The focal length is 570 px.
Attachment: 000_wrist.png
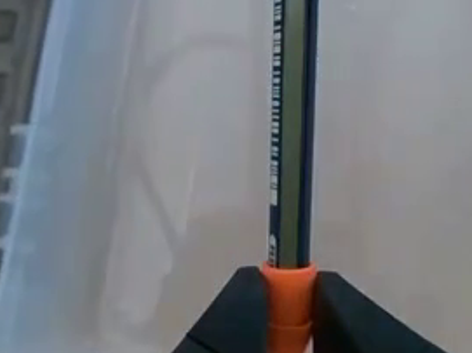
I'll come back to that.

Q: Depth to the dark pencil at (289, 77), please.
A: 0.099 metres.
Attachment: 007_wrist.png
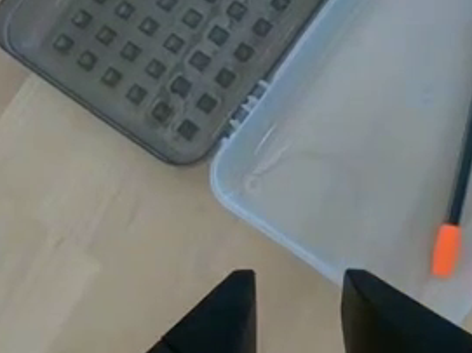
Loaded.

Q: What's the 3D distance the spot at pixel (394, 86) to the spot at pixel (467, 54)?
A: 0.042 metres.
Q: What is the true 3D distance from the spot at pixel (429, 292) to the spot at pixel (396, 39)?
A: 0.132 metres.
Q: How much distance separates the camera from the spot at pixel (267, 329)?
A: 0.285 metres.
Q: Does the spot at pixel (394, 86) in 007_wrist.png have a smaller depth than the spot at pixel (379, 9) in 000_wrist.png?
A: No.
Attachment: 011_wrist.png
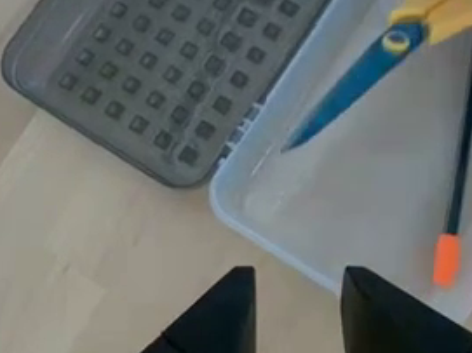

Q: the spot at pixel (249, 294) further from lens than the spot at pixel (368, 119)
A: No.
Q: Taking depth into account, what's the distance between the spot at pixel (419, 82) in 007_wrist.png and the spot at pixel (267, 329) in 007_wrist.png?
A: 0.150 metres.
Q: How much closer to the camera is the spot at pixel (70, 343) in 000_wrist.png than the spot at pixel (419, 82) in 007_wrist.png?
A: 0.156 metres.
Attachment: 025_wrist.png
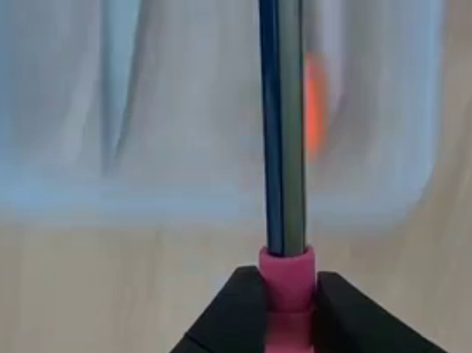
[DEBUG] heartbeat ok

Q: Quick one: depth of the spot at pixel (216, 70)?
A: 0.179 metres.
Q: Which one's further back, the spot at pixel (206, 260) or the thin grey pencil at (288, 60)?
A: The spot at pixel (206, 260).
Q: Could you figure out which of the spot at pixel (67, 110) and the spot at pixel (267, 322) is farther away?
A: The spot at pixel (67, 110).
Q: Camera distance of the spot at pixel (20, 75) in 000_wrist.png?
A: 0.147 metres.
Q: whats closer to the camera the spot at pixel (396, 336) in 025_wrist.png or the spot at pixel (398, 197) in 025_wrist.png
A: The spot at pixel (396, 336) in 025_wrist.png.
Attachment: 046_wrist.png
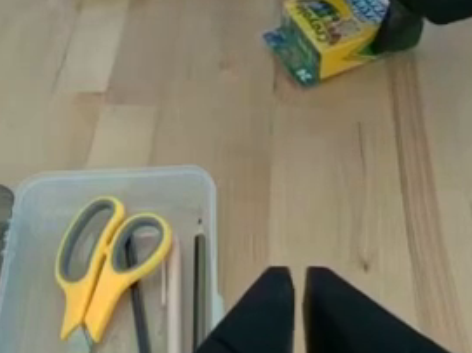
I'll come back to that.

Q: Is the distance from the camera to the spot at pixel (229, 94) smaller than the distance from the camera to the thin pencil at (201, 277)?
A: No.
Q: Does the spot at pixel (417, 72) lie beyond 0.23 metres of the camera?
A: Yes.
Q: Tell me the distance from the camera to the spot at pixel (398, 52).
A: 0.486 metres.
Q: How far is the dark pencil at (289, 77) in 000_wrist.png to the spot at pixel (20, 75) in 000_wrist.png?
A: 0.082 metres.
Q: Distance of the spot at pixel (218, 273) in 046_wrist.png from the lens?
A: 0.376 metres.
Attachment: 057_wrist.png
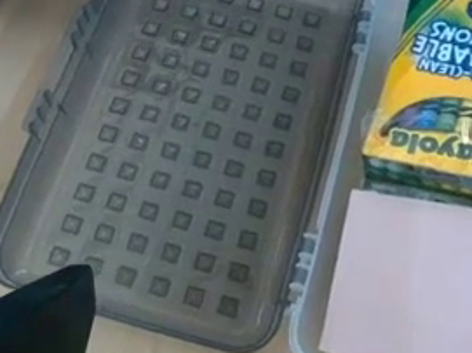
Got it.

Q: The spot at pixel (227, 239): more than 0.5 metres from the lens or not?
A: No.
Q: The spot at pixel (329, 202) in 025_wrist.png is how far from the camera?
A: 0.177 metres.
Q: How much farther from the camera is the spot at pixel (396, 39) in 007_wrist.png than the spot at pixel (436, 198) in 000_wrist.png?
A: 0.154 metres.
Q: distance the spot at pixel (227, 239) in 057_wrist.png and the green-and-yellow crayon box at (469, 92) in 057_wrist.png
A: 0.130 metres.
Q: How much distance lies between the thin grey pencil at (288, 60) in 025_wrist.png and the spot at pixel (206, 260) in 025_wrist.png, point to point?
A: 0.107 metres.
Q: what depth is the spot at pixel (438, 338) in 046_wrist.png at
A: 0.341 metres.
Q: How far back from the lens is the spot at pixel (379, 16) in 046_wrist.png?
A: 0.459 metres.
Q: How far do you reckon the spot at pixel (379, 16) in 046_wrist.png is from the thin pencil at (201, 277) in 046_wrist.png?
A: 0.257 metres.
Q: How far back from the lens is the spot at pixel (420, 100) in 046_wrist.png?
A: 0.453 metres.
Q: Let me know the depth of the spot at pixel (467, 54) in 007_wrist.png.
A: 0.295 metres.
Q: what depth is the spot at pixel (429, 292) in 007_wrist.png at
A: 0.275 metres.
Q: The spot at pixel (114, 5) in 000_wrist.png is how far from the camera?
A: 0.151 metres.
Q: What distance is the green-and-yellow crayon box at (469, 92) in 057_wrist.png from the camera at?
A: 0.250 metres.
